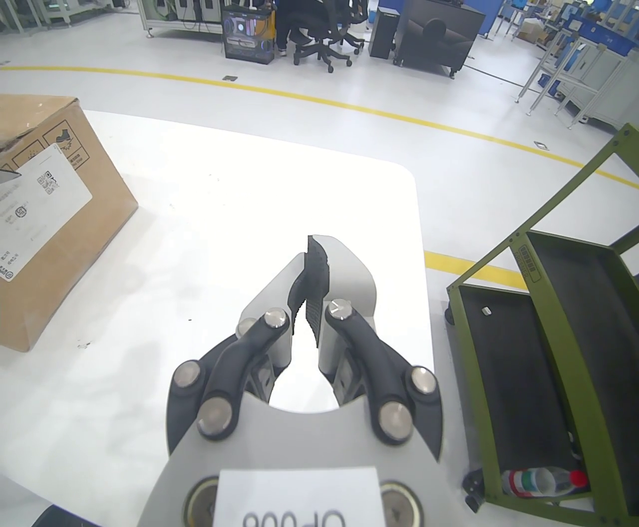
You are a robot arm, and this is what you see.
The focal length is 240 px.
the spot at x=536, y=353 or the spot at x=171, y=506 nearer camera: The spot at x=171, y=506
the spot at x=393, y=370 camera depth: 6.8 cm
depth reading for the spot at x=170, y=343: 26.9 cm
